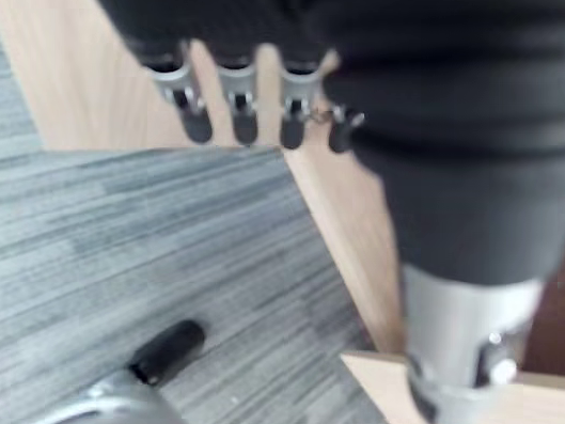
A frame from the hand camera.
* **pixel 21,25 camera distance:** 10.9 in
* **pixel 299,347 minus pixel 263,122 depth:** 3.3 in
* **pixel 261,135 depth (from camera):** 24.1 in
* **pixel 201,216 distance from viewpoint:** 24.9 in
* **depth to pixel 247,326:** 24.1 in
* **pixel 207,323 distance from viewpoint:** 23.0 in
